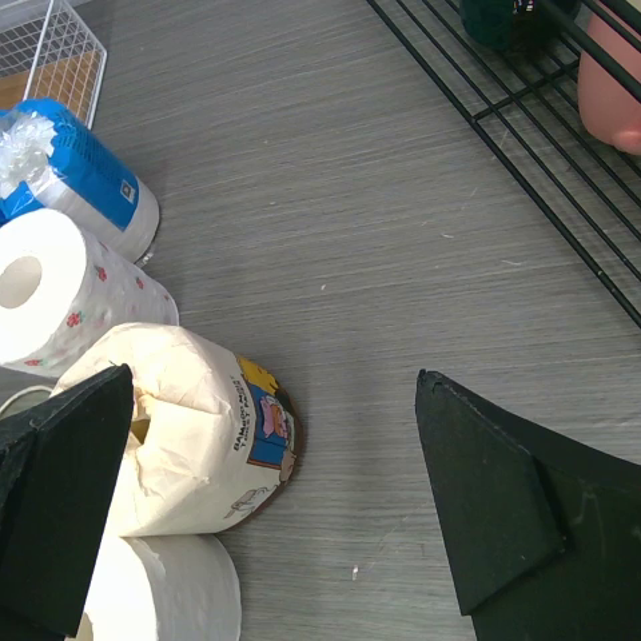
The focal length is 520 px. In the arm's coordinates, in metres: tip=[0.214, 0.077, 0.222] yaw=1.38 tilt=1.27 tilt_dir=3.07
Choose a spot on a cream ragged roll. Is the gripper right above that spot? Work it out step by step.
Cream ragged roll: at (204, 448)
Going straight down, the gripper lands at: (393, 460)
Offset right in the picture: about -0.074 m
Offset up in the picture: about -0.003 m
Picture right, in the arm's axes = (cos(yaw), sin(yaw)) = (cos(1.38), sin(1.38)) = (0.190, 0.982)
Picture up, in the arm's axes = (-sin(yaw), cos(yaw)) = (-0.982, 0.190)
Move = offset right * picture right + offset up * picture up = -0.074 * (0.190, 0.982) + (-0.003) * (-0.982, 0.190) = (-0.011, -0.073) m
Goal = tip + move = (0.214, 0.077) + (-0.011, -0.073) = (0.203, 0.004) m
Length of the move = sqrt((-0.011)^2 + (-0.073)^2) = 0.074 m
Lined up (within 0.02 m)? 0.074 >= 0.02, so no
